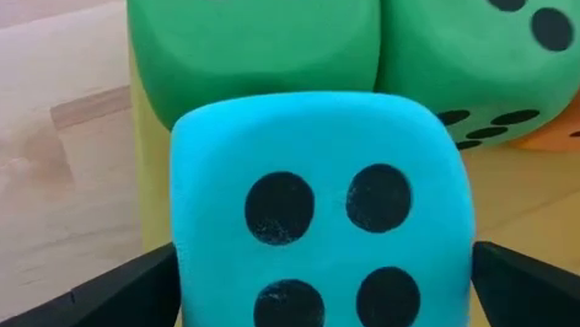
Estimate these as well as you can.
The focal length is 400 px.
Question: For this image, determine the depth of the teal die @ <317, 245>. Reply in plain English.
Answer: From the viewpoint of this photo, the teal die @ <317, 245> is 9.5 cm away.

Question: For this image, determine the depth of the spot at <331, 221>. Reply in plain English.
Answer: From the viewpoint of this photo, the spot at <331, 221> is 9.6 cm away.

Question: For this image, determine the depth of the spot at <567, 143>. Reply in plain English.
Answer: From the viewpoint of this photo, the spot at <567, 143> is 20.1 cm away.

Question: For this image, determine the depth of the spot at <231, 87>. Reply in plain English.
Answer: From the viewpoint of this photo, the spot at <231, 87> is 12.0 cm away.

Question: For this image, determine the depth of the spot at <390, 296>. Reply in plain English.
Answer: From the viewpoint of this photo, the spot at <390, 296> is 9.6 cm away.

